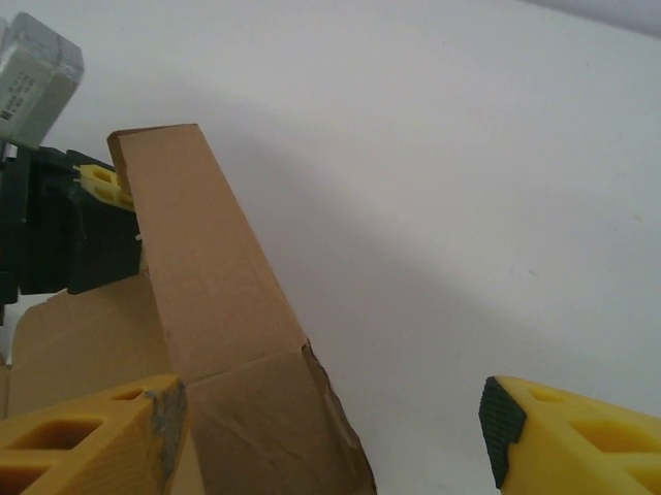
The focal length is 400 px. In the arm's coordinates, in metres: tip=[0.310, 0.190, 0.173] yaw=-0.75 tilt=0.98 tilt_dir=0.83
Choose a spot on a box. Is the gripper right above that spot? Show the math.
Box: at (210, 317)
Where the gripper would land: (337, 410)
Error right in the image: about -0.039 m
Error up in the image: about 0.028 m
Image right, in the arm's axes = (cos(yaw), sin(yaw)) = (cos(-0.75), sin(-0.75)) = (0.732, -0.682)
Image up, in the arm's axes = (-sin(yaw), cos(yaw)) = (0.682, 0.732)
Move = error right * image right + error up * image up = -0.039 * (0.732, -0.682) + 0.028 * (0.682, 0.732) = (-0.009, 0.047) m
New position = tip + move = (0.310, 0.190) + (-0.009, 0.047) = (0.301, 0.237) m
Distance to move = sqrt((-0.009)^2 + 0.047^2) = 0.048 m
Lined up (within 0.02 m)? 0.048 >= 0.02, so no
